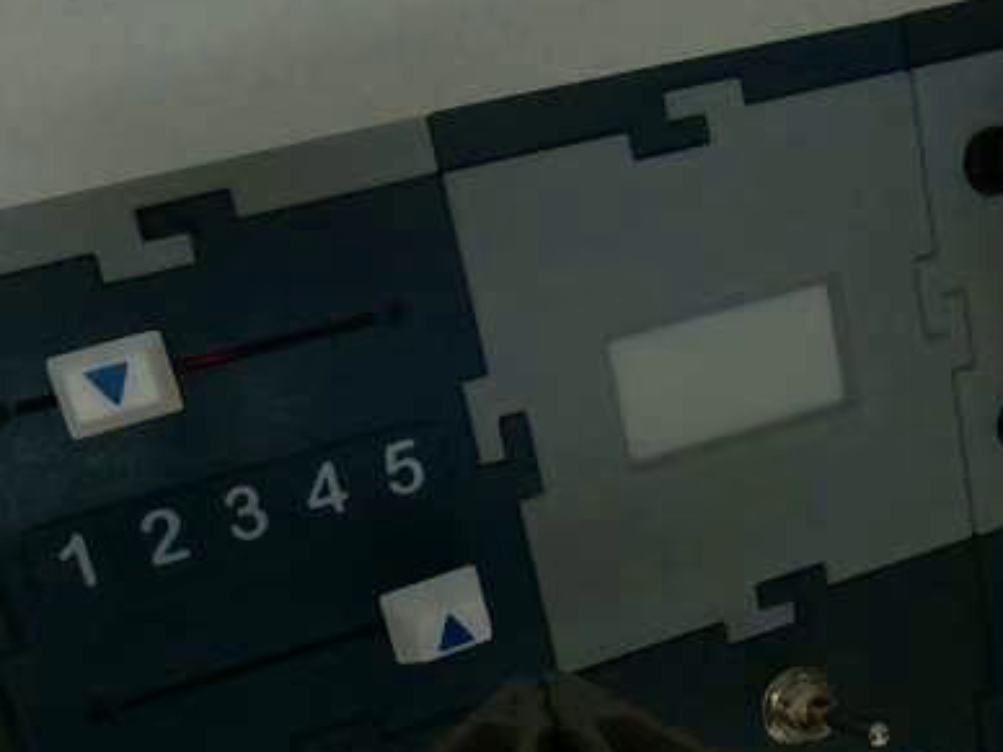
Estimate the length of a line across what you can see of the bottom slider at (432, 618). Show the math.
Actual size ≈ 1.8 cm
Opposite edges: (389, 633), (485, 601)
Apparent size = √((485 − 389)² + (633 − 601)²) = 101 px
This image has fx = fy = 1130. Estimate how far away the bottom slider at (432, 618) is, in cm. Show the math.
Depth = focal length × actual size ÷ apparent size = 1130 × 1.8 ÷ 101 = 20.1 cm
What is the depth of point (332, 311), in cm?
20.0
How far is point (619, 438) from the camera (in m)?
0.219
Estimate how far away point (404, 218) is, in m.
0.201
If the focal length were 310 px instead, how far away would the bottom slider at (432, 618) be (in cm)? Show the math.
Depth = focal length × actual size ÷ apparent size = 310 × 1.8 ÷ 101 = 5.5 cm
